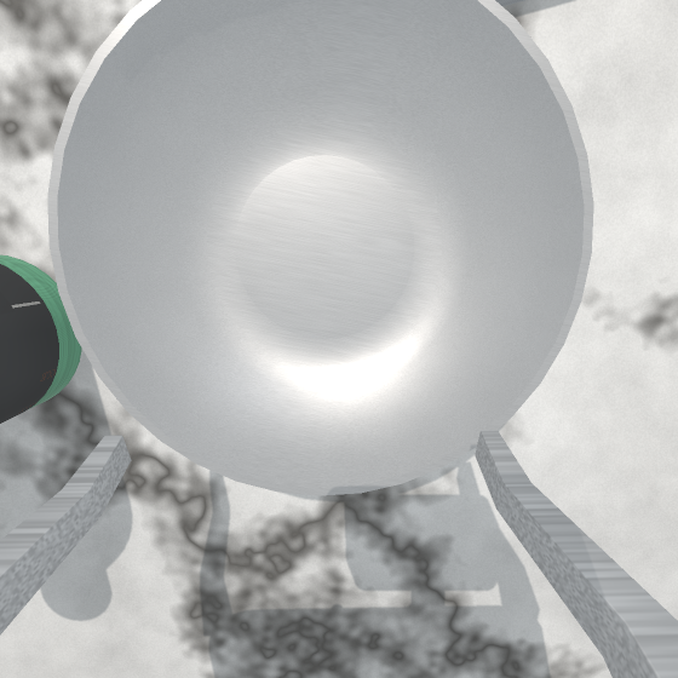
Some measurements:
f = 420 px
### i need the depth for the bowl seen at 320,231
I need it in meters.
About 0.166 metres

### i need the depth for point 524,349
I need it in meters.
About 0.147 metres

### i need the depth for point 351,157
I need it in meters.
About 0.161 metres

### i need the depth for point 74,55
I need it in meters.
About 0.157 metres

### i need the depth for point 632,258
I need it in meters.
About 0.172 metres

